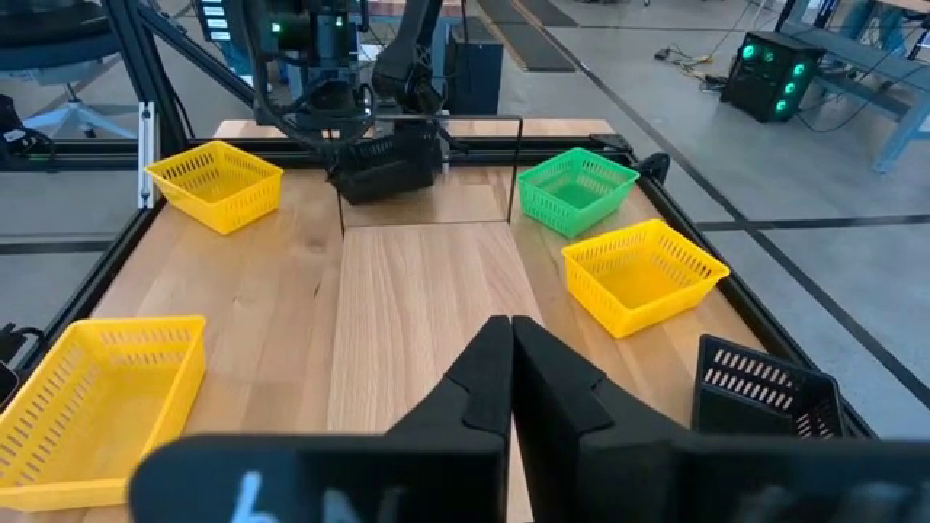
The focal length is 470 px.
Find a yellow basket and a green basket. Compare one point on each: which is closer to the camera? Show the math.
Yellow basket: at (641, 275), depth ≈ 59.1 cm
Green basket: at (576, 188), depth ≈ 74.4 cm
Compare the depths: 59.1 < 74.4
Closer to the camera: yellow basket
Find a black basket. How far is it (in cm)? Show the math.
Position in the image: (385, 166)
Edges: (329, 179), (440, 150)
Span in pixels = sqrt((440 - 329)^2 + (179 - 150)^2) = 115 px
Actual span ≈ 17.4 cm
Depth = focal length * actual span / span in pixels = 470 * 17.4 / 115 = 71.1 cm
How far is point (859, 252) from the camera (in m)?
2.196
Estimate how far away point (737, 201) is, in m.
2.501
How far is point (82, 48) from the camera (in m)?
1.891
